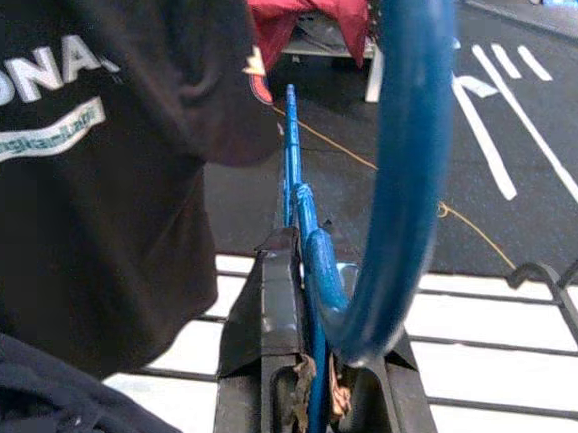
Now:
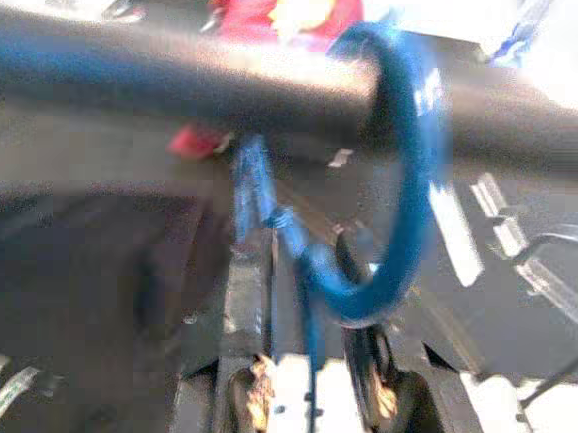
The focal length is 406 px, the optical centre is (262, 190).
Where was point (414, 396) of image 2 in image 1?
on the gripper
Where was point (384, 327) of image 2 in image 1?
on the gripper
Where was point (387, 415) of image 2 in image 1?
on the gripper
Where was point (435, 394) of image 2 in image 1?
on the gripper
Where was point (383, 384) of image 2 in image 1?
on the gripper
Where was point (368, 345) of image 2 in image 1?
on the gripper
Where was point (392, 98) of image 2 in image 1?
on the gripper
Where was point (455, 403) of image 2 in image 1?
on the gripper
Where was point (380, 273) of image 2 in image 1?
on the gripper
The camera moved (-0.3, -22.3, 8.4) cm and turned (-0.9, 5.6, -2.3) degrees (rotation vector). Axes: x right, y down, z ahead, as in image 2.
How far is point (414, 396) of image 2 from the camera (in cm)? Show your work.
In image 1: it moves with the camera, so can't triangulate
Depth ≈ 6.9 cm
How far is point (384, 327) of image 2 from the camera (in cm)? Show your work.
In image 1: it moves with the camera, so can't triangulate
Depth ≈ 7.5 cm
